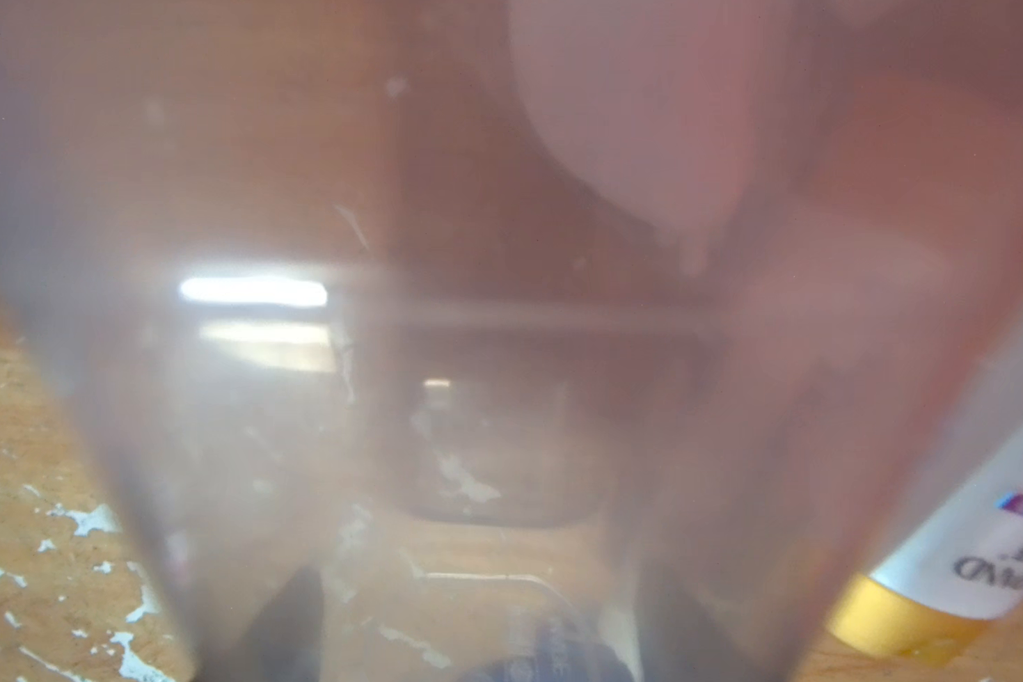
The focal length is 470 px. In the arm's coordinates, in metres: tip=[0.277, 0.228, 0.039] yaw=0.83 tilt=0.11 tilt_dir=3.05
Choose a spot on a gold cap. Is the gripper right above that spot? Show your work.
Gold cap: at (910, 622)
Spot straight below the gripper: (492, 495)
Gap right in the picture ≈ 0.115 m
Gap up in the picture ≈ -0.035 m
Picture right, in the arm's axes = (cos(yaw), sin(yaw)) = (cos(0.83), sin(0.83)) = (0.675, 0.738)
Picture up, in the arm's axes = (-sin(yaw), cos(yaw)) = (-0.738, 0.675)
Move = gap right × picture right + gap up × picture up = 0.115 × (0.675, 0.738) + (-0.035) × (-0.738, 0.675) = (0.103, 0.061) m
Target = tip + move = (0.277, 0.228) + (0.103, 0.061) = (0.380, 0.289) m
Length of the move = √(0.103² + 0.061²) = 0.120 m
Lined up (within 0.02 m)? 0.120 ≥ 0.02, so no
